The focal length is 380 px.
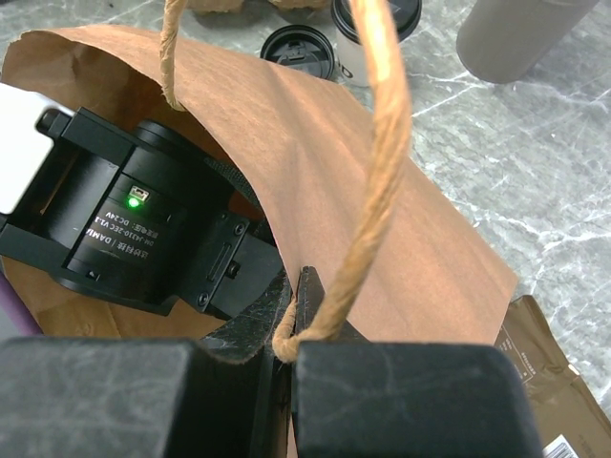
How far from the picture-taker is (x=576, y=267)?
43.9cm

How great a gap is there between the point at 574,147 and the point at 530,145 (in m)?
0.055

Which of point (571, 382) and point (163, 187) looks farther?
point (571, 382)

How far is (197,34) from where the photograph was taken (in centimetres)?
48.7

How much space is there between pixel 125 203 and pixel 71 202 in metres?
0.022

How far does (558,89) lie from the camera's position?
474 millimetres

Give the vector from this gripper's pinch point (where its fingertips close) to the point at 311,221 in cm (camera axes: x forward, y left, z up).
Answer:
(1.1, -0.5, 2.1)

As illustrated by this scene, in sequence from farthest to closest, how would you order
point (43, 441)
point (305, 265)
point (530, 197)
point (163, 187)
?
point (530, 197), point (163, 187), point (305, 265), point (43, 441)

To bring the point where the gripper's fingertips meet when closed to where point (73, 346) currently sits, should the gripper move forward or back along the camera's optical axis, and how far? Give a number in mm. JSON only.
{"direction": "back", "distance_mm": 115}

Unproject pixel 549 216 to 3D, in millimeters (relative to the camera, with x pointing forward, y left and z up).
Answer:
(449, -286, 13)

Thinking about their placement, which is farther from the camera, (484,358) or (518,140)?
(518,140)

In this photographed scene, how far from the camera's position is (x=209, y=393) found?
3.9 centimetres

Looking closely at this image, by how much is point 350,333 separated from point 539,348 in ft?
1.383

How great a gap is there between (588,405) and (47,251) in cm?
50.2

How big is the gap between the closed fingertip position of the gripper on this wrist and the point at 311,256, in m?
0.008

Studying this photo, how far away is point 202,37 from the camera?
48.6 cm

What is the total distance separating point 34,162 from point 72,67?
0.061 metres

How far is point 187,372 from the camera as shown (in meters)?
0.033

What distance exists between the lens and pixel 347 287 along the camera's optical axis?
69 mm

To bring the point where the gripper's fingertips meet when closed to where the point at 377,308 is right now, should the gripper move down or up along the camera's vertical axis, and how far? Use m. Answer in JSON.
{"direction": "down", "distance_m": 0.022}

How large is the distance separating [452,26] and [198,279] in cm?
48.2

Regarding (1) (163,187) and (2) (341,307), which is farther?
(1) (163,187)

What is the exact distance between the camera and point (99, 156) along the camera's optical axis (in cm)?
15.7

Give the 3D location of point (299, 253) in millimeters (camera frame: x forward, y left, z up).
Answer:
(142, 5, -10)

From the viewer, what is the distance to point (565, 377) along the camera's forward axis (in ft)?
1.327

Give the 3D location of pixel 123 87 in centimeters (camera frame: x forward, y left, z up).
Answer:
(20.5, 10.4, 7.7)

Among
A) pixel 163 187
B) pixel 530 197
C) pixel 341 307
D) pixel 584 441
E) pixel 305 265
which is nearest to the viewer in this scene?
pixel 341 307
